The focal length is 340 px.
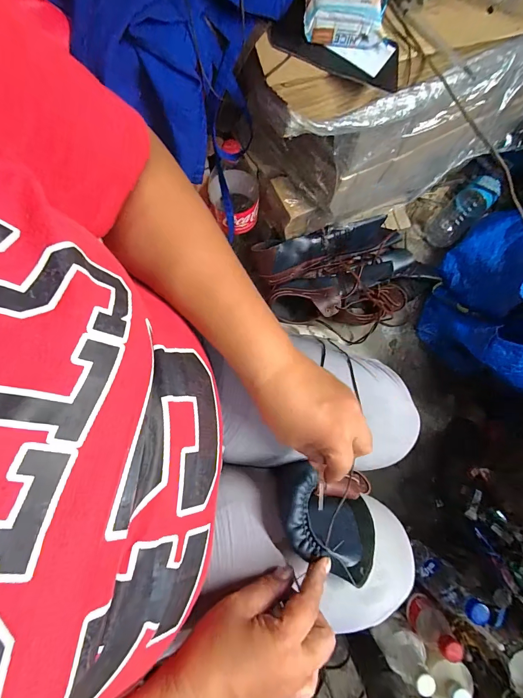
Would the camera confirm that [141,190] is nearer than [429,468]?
Yes

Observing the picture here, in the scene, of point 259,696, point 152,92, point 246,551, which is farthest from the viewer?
point 152,92

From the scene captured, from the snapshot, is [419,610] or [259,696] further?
[419,610]

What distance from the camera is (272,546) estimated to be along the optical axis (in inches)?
12.69

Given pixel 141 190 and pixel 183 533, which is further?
pixel 141 190

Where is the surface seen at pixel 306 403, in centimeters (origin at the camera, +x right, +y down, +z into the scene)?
(3.5, 4.3, 26.9)

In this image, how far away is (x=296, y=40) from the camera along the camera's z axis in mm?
370

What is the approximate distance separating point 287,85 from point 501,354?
19.37 inches

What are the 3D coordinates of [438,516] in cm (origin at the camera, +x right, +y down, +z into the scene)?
(37.6, 35.6, 72.9)

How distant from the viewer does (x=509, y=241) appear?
27.41 inches

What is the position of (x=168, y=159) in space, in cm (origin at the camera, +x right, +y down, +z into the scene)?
(-7.3, -14.8, 26.8)

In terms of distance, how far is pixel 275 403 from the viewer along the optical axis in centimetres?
27.3

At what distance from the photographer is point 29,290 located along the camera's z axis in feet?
0.45

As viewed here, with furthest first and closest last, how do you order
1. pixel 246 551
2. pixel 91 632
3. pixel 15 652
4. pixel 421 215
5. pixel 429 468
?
pixel 421 215, pixel 429 468, pixel 246 551, pixel 91 632, pixel 15 652

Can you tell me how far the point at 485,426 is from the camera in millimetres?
720

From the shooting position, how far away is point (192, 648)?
0.812 ft

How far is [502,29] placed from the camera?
0.40m

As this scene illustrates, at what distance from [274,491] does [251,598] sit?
0.345 ft

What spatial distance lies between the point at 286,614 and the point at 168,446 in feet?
0.54

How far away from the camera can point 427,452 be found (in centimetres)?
75.9

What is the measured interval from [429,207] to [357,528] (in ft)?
2.67

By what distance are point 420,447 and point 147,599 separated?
2.340 ft

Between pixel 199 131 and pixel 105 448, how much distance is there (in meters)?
0.41
